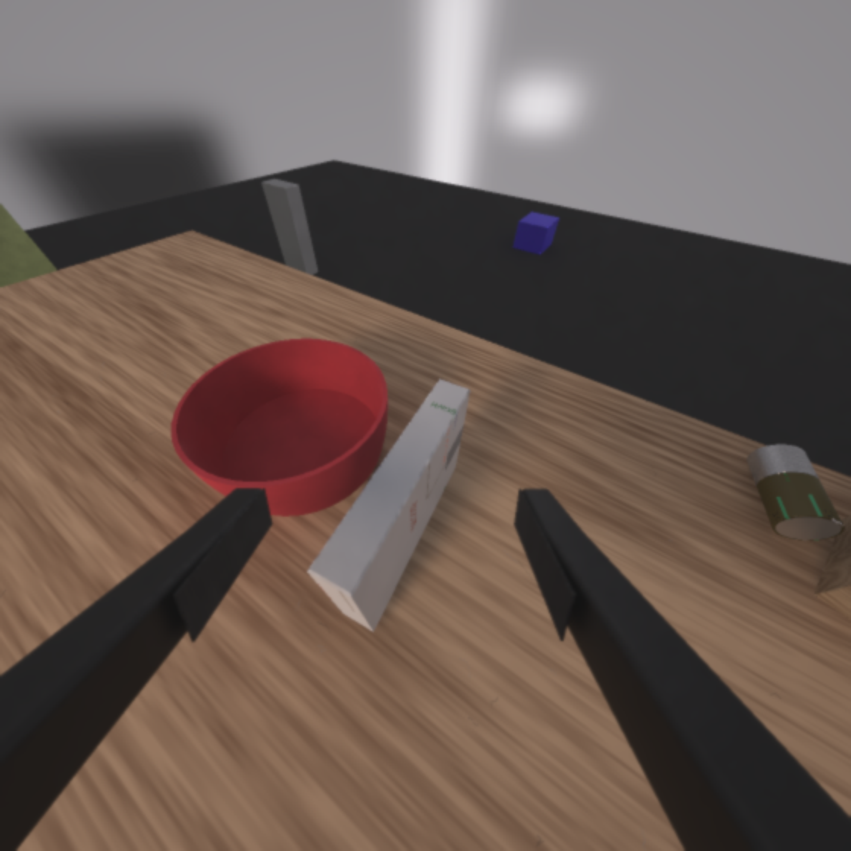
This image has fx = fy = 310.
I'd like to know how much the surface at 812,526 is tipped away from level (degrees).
90 deg
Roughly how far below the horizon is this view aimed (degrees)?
50 deg
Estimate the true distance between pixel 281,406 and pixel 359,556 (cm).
16.2 cm
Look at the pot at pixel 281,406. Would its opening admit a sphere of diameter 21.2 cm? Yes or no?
no
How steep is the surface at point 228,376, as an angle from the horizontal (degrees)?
87 deg
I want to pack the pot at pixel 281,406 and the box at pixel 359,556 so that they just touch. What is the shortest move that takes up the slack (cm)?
2.3 cm
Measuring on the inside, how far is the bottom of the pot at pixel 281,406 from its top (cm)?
4.0 cm
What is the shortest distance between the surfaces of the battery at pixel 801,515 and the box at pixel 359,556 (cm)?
17.9 cm
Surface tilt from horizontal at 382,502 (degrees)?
0 deg
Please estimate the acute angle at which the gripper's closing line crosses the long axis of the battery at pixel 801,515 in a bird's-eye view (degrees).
70 deg
